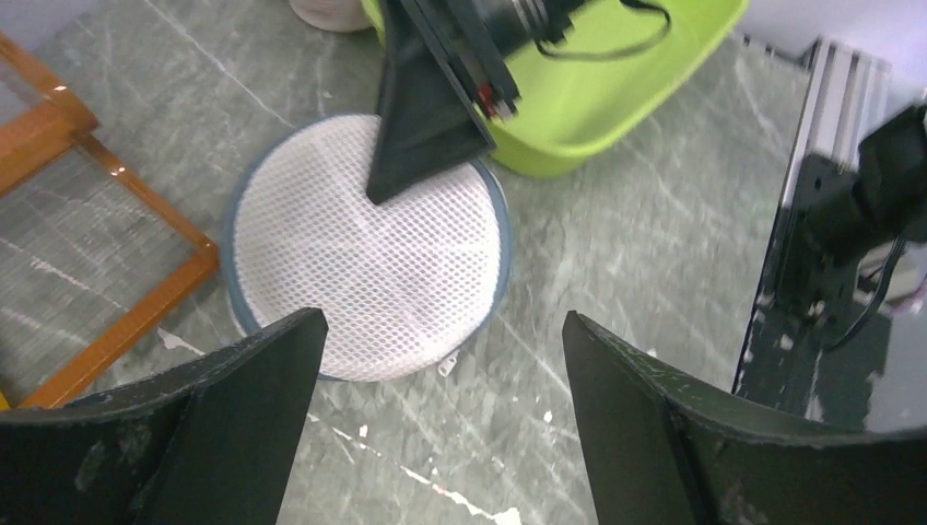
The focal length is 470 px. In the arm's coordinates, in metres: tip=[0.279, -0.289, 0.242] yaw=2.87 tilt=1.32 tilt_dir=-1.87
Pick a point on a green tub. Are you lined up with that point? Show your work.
Green tub: at (587, 101)
Going straight down, the gripper lands at: (423, 414)
Offset right in the picture ≈ 0.157 m
Offset up in the picture ≈ 0.319 m
Picture right, in the arm's axes = (cos(yaw), sin(yaw)) = (cos(2.87), sin(2.87)) = (-0.963, 0.268)
Picture up, in the arm's axes = (-sin(yaw), cos(yaw)) = (-0.268, -0.963)
Move = offset right · picture right + offset up · picture up = 0.157 · (-0.963, 0.268) + 0.319 · (-0.268, -0.963) = (-0.237, -0.265) m
Goal = tip + move = (0.279, -0.289) + (-0.237, -0.265) = (0.042, -0.554) m
Length of the move = √((-0.237)² + (-0.265)²) = 0.356 m
Lined up (within 0.02 m)? 0.356 ≥ 0.02, so no
